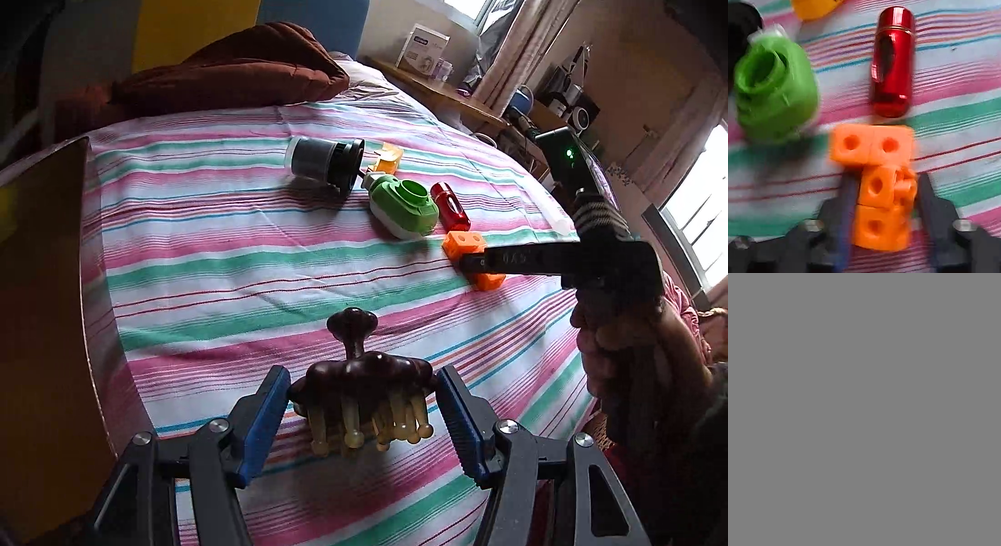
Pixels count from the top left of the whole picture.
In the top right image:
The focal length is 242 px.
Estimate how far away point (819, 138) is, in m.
0.14
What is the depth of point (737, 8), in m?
0.13
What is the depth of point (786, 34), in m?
0.17
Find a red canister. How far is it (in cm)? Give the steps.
Position in the image: (893, 67)
Endpoints: (872, 61), (913, 63)
Size in pixels = sqrt((913 - 872)^2 + (63 - 61)^2) = 41 px
Physical size ≈ 2.3 cm
Distance from the camera = focal length * physical size / size in pixels = 242 * 2.3 / 41 = 13.6 cm
